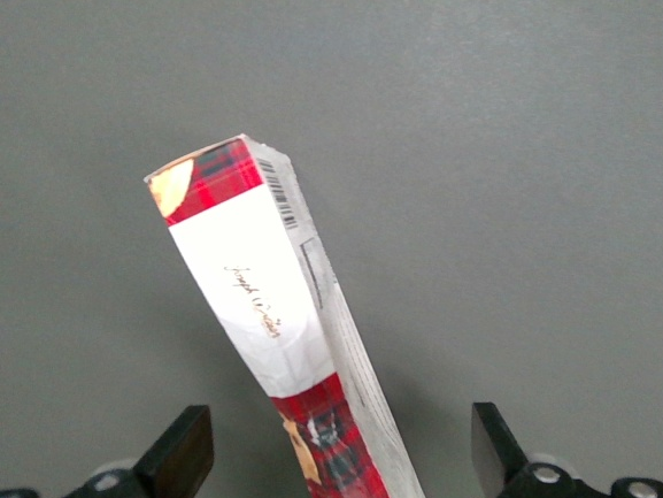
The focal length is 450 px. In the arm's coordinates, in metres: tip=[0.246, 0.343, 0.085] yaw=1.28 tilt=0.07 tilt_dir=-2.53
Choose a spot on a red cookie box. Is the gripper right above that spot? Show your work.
Red cookie box: pixel (301, 372)
Where the gripper would land: (339, 399)
Gap right in the picture ≈ -0.014 m
Gap up in the picture ≈ 0.012 m
Picture right, in the arm's axes = (cos(yaw), sin(yaw)) = (cos(1.28), sin(1.28)) = (0.287, 0.958)
Picture up, in the arm's axes = (-sin(yaw), cos(yaw)) = (-0.958, 0.287)
Move = gap right * picture right + gap up * picture up = -0.014 * (0.287, 0.958) + 0.012 * (-0.958, 0.287) = (-0.016, -0.010) m
Target = tip + move = (0.246, 0.343) + (-0.016, -0.010) = (0.230, 0.333) m
Distance to move = sqrt((-0.016)^2 + (-0.010)^2) = 0.019 m
Lined up (within 0.02 m)? 0.019 < 0.02, so yes
